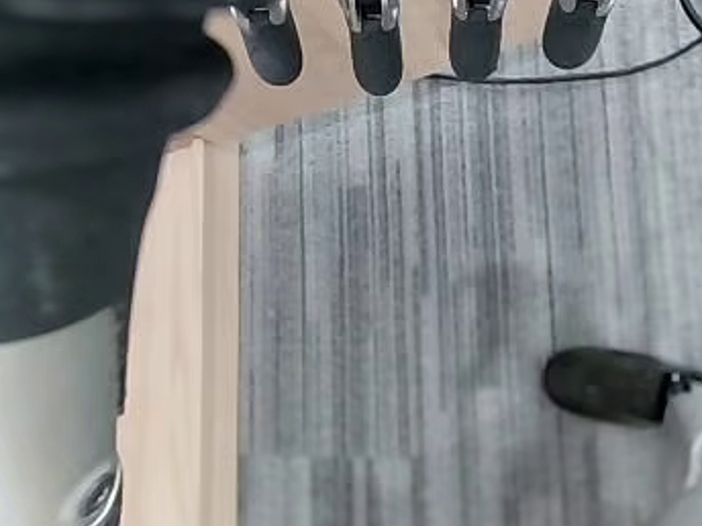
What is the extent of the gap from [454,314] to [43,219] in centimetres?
60.7

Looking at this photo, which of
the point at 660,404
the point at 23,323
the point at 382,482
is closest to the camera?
the point at 23,323

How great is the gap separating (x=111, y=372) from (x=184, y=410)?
24.32 inches

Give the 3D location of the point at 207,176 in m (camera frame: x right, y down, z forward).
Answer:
(-0.154, -0.094, 0.684)

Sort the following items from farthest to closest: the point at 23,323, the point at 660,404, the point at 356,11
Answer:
1. the point at 660,404
2. the point at 356,11
3. the point at 23,323

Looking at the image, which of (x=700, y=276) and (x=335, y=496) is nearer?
(x=700, y=276)

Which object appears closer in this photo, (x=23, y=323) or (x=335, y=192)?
(x=23, y=323)

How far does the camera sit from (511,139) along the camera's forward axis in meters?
0.645

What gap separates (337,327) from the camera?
686 mm

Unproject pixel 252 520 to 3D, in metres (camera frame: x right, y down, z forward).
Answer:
(-0.104, 0.270, 0.697)

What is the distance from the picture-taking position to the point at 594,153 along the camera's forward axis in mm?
619

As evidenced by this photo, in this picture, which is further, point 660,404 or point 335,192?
point 335,192

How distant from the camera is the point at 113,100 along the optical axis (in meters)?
0.054

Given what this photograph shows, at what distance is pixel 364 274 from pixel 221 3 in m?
0.623

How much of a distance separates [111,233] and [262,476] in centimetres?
67.7

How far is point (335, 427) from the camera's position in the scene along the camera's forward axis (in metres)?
0.677

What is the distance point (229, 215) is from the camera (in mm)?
711

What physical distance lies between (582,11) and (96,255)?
0.432 ft

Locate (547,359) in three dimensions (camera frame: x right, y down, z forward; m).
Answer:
(0.187, 0.091, 0.616)

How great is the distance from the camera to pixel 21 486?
0.078 m

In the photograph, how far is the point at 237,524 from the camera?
0.699 meters

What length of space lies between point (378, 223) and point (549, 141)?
7.60 inches

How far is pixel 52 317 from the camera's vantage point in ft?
0.212
